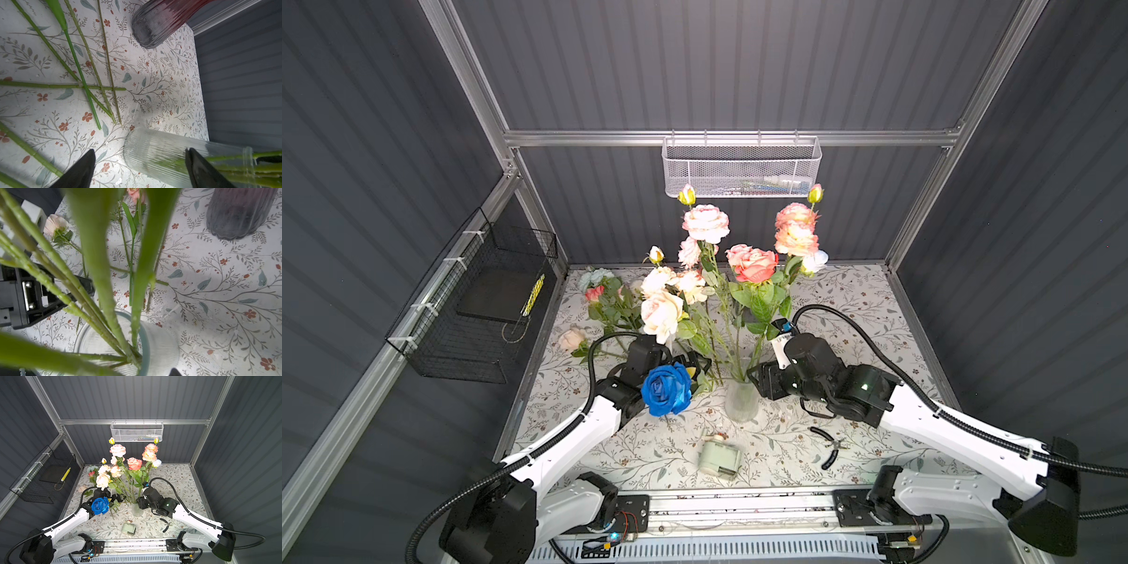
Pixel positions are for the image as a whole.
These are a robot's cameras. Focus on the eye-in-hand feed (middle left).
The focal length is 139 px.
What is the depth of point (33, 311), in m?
0.144
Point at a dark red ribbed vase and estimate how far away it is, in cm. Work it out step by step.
Position in the image: (241, 208)
Edge pixels: (213, 193), (268, 213)
Size in pixels = √((268 - 213)² + (213 - 193)²) = 59 px
Real size ≈ 9.9 cm
Depth = focal length · real size / size in pixels = 139 · 9.9 / 59 = 23.3 cm
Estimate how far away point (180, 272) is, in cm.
31.1
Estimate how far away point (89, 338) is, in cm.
12.7
